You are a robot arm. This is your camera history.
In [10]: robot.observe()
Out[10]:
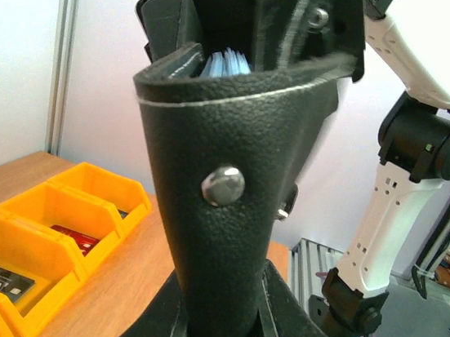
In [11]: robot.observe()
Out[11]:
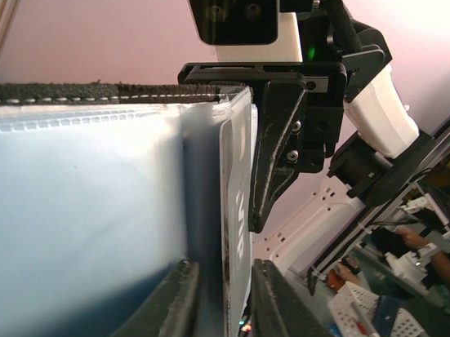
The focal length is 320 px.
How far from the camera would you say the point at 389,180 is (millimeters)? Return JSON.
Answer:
{"estimate_mm": 446}
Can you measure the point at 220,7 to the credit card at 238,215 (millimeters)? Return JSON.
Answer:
{"estimate_mm": 98}
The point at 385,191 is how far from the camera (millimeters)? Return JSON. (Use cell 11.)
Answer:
{"estimate_mm": 458}
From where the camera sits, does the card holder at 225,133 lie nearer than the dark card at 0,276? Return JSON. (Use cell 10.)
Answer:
{"estimate": true}
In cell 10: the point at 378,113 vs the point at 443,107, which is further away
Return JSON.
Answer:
{"estimate": "point at 378,113"}
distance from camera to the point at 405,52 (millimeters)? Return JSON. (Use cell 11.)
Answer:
{"estimate_mm": 675}
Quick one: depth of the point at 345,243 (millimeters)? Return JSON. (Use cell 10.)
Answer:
{"estimate_mm": 825}
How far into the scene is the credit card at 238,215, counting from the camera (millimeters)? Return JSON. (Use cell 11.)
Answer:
{"estimate_mm": 107}
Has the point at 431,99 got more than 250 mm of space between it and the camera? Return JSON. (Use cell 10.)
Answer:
{"estimate": true}
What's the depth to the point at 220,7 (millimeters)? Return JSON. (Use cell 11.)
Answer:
{"estimate_mm": 146}
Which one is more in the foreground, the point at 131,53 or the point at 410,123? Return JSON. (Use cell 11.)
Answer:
{"estimate": "point at 410,123"}
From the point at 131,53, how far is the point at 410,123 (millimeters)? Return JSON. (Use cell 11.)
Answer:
{"estimate_mm": 617}
